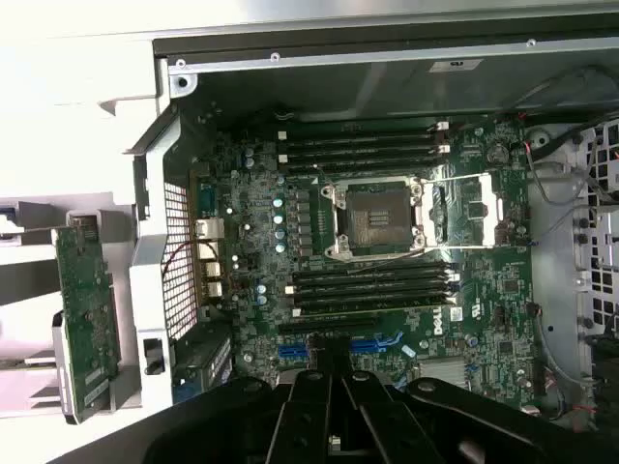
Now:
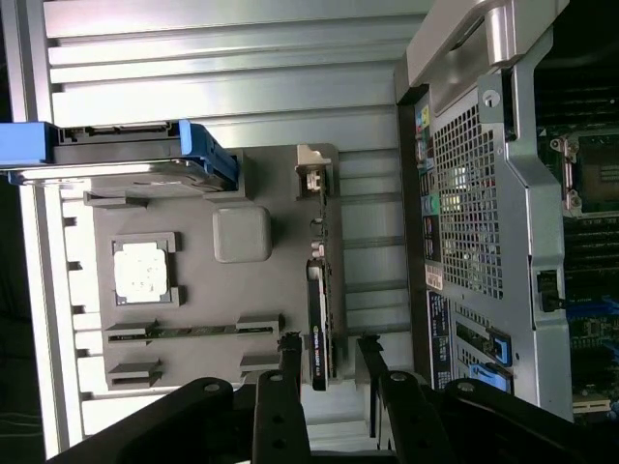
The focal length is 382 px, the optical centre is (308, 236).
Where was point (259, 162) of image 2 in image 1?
[59, 209]
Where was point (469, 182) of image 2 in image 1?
hidden
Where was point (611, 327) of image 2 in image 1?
[384, 362]
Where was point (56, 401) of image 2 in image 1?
out of view
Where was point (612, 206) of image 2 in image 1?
[382, 249]
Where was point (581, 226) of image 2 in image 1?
[353, 269]
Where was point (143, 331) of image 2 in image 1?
out of view
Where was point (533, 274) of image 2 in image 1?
[140, 341]
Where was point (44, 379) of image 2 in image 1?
out of view
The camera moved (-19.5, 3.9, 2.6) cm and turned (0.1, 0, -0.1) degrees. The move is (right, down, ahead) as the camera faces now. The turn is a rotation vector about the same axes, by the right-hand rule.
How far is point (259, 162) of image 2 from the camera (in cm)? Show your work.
In image 1: (59, 209)
Lens distortion: small
Without the rotation = (59, 209) rotated by (-0.1, 0, 0.1) degrees = (59, 209)
Shift in x = 59 - 259 = -200 px
Pixels from centre = 59 - 308 = -249 px
Depth = (focal length * move right - pixels from centre * move ahead) / shift = (382 * (-19.5) - (-249) * 2.6) / (-200) = (-7449 - (-647.4)) / (-200) = -6801.6 / (-200) = 34.0 cm
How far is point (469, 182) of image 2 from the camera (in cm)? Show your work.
In image 1: hidden, so can't triangulate
Depth by eye ≈ 23.2 cm
